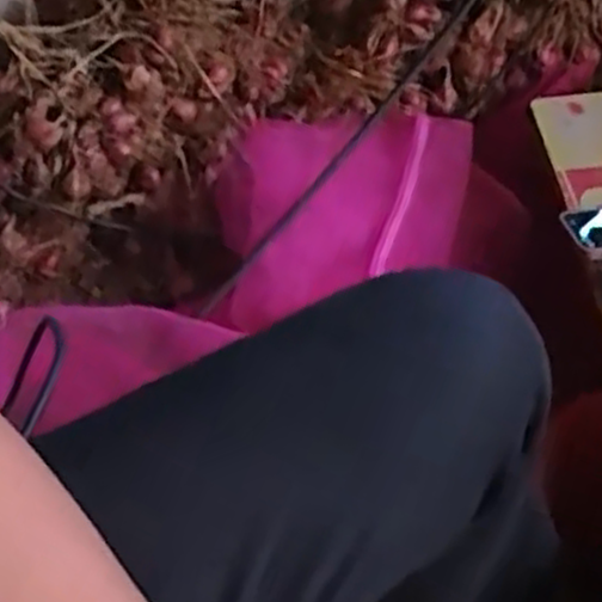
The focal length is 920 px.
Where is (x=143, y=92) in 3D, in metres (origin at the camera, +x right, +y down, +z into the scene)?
(-0.183, -0.242, 1.052)

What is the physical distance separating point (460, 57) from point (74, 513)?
871 mm

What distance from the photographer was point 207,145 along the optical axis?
1117 millimetres

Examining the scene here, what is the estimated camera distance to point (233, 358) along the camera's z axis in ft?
1.44

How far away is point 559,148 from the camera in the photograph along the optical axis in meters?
1.00

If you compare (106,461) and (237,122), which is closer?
(106,461)

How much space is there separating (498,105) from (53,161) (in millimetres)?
545

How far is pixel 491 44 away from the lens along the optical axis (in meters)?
1.11

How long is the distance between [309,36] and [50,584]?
89.8 centimetres

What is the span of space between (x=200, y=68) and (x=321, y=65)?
164 millimetres

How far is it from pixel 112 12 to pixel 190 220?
0.984ft

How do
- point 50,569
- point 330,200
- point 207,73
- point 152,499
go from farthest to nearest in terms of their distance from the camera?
point 207,73, point 330,200, point 152,499, point 50,569

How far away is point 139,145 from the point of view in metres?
1.07

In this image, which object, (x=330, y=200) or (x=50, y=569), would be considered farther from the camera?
(x=330, y=200)

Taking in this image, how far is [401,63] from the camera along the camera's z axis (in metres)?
1.11

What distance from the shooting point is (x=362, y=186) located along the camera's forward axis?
3.124 feet

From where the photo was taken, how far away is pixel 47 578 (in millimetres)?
384

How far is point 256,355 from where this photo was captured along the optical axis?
434 mm

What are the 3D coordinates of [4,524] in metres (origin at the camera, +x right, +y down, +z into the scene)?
(-0.126, 0.095, 0.387)

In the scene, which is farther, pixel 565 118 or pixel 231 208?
pixel 231 208

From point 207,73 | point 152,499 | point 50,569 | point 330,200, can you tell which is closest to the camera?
point 50,569

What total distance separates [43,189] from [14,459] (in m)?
0.73

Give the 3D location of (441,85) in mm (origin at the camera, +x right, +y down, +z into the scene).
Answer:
(173, -267, 1130)
